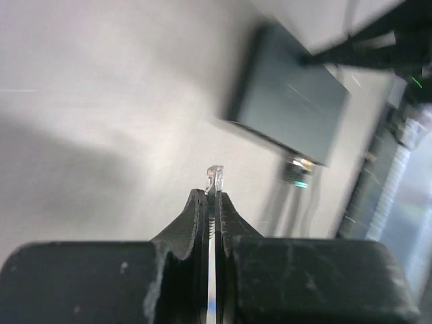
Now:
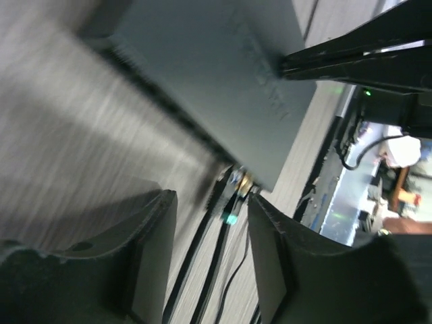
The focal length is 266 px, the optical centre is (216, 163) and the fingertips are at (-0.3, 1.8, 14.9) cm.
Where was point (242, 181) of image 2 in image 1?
[305, 162]
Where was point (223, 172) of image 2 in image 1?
[290, 158]
